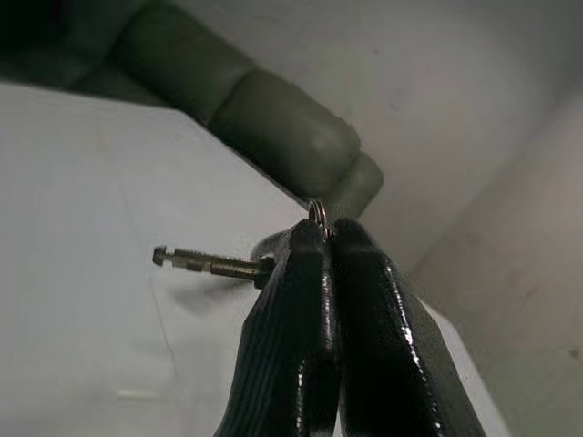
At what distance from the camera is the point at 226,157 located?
0.731m

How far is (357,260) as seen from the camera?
0.234 feet

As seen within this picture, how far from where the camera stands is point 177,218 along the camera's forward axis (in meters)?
0.393

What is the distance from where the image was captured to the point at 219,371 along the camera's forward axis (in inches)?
9.77

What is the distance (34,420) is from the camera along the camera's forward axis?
0.159 meters

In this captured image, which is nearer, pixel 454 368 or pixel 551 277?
pixel 454 368

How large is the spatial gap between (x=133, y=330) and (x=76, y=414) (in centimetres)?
6.5

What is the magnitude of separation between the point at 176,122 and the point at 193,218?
0.372m

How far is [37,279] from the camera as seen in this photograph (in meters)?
0.220

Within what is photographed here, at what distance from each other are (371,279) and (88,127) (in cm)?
47.4

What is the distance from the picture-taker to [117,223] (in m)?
0.317

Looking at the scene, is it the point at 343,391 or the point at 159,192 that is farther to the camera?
the point at 159,192

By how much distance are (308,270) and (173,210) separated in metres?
0.361

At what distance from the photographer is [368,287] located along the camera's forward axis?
6.5 centimetres

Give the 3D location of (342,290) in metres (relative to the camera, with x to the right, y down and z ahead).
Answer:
(0.010, 0.014, 0.069)

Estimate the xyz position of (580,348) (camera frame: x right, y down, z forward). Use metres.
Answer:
(0.566, 0.262, 0.719)

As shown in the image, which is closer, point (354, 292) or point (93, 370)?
point (354, 292)

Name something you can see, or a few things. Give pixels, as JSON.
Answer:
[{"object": "key", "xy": [205, 262]}]
